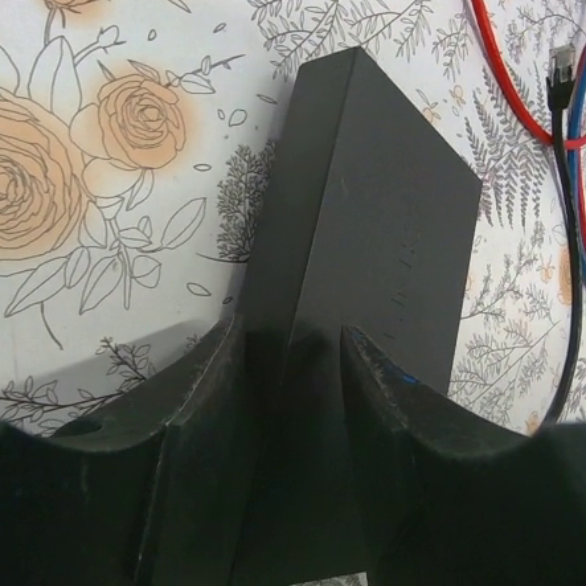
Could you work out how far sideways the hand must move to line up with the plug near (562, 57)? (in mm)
181 right

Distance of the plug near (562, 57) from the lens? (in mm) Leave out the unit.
352

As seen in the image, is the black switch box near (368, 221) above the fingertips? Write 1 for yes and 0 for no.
1

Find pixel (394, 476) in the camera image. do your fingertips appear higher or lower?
higher

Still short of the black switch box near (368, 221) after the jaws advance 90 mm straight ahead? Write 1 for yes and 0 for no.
0

